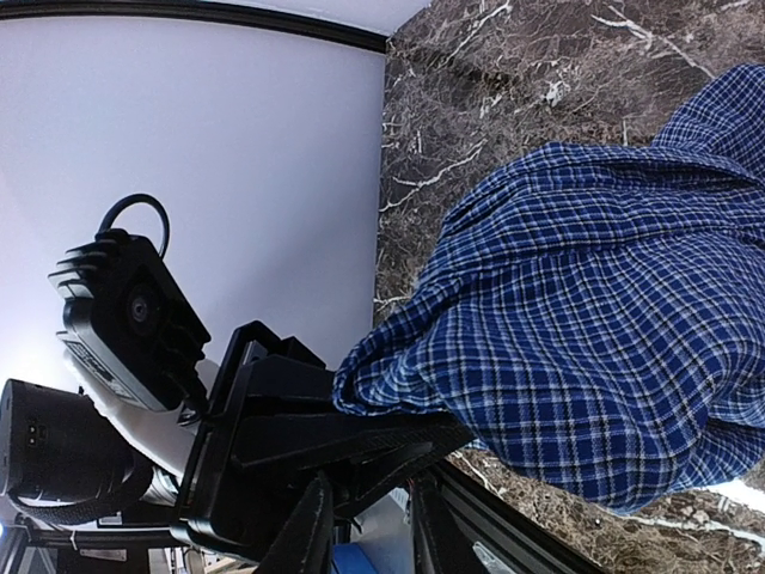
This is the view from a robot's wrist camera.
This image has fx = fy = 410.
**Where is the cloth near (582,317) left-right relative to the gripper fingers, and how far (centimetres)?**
5.9 cm to the right

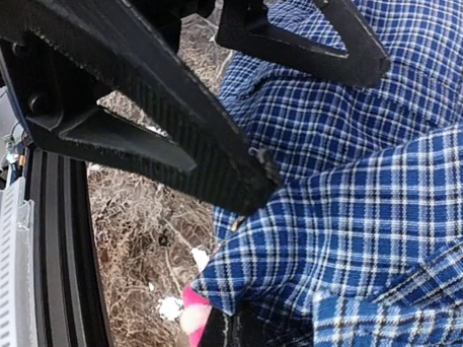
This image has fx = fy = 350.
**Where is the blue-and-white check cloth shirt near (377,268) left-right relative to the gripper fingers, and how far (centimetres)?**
4.2 cm to the right

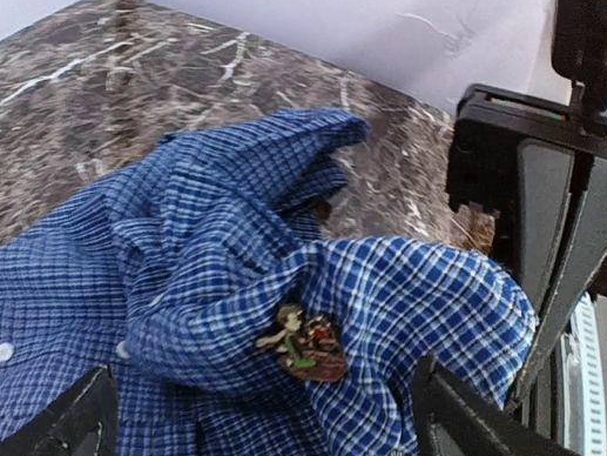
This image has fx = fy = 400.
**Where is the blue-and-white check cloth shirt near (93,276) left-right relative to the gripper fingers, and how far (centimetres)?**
11.1 cm to the left

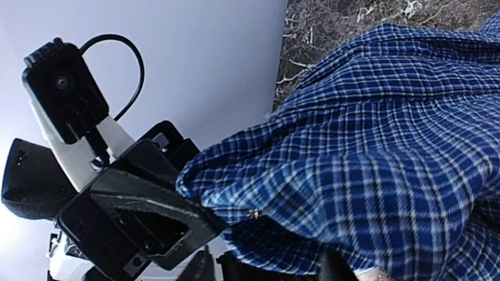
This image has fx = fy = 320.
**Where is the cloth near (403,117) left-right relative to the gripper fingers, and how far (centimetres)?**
5.0 cm to the right

